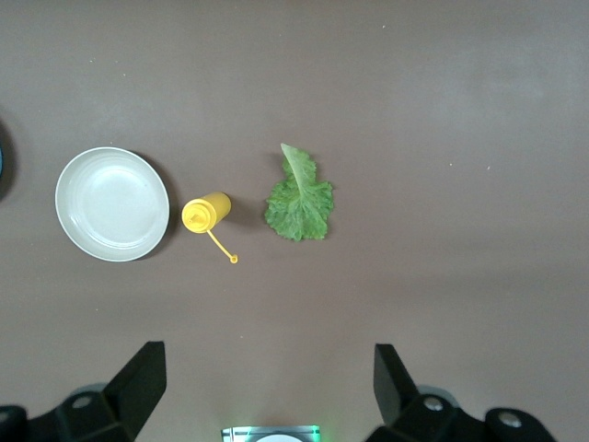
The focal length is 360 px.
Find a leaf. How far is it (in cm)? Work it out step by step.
Position in the image: (299, 202)
Edges: (290, 238), (311, 159)
Apparent span = √((311 − 290)² + (238 − 159)²) = 82 px
Actual span ≈ 14.1 cm
Distance = focal length × actual span / apparent span = 360 × 14.1 / 82 = 61.9 cm
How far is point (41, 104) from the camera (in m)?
0.604
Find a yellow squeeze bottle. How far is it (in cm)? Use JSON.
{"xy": [203, 212], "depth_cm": 48.1}
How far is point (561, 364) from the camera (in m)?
0.669
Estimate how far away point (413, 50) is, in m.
0.573
